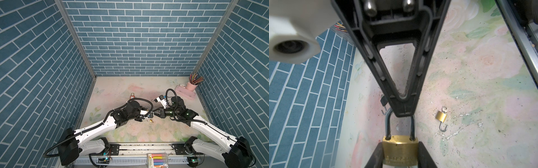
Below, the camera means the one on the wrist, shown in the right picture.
Is the brass padlock near (400,149) nearer the camera than the small padlock near (441,116) is?
yep
What is the distance between the camera and the shackle near (387,126)? No need to be exact.
9cm
Are the camera and point (412,7) separated by more than 3cm?
yep
Point (372,126) vs point (339,120): is the first one nearer the camera?
yep
Quick check: how far is point (305,78) from the small padlock near (441,116)? No need to be exact.
64cm
From where the camera sits, does point (424,119) lie nearer than point (327,89)?
yep
Depth-wise, which is further back, point (466,38) or point (305,78)?
point (305,78)
Estimate the real-world distance between the brass padlock near (400,149) and the shackle near (387,126). No need to be exact.
2cm
